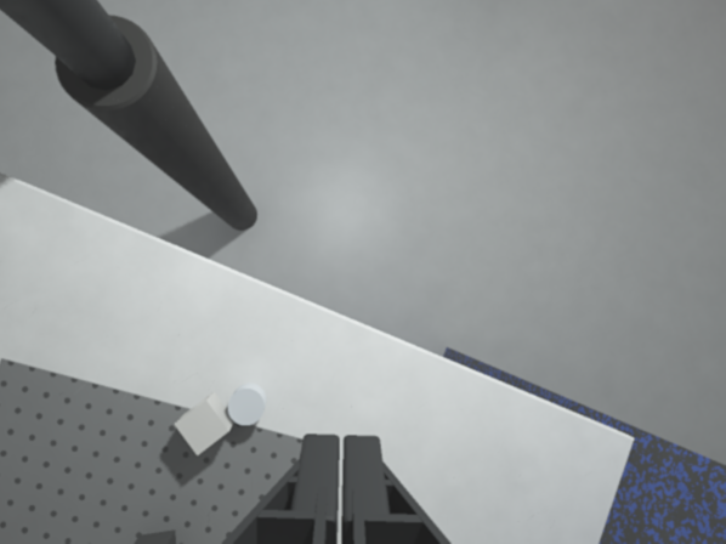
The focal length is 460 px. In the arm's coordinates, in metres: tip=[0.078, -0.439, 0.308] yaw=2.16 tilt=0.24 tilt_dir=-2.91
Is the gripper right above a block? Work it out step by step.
Block: at (205, 423)
Spot straight below the gripper: (315, 340)
Error right in the image ≈ -0.090 m
Error up in the image ≈ -0.067 m
Image right, in the arm's axes = (cos(yaw), sin(yaw)) = (cos(2.16), sin(2.16)) = (-0.556, 0.831)
Image up, in the arm's axes = (-sin(yaw), cos(yaw)) = (-0.831, -0.556)
Move = error right × image right + error up × image up = -0.090 × (-0.556, 0.831) + (-0.067) × (-0.831, -0.556) = (0.106, -0.038) m
Goal = tip + move = (0.078, -0.439) + (0.106, -0.038) = (0.184, -0.477) m
Length of the move = √(0.106² + (-0.038)²) = 0.113 m
Lined up (within 0.02 m)? 0.113 ≥ 0.02, so no
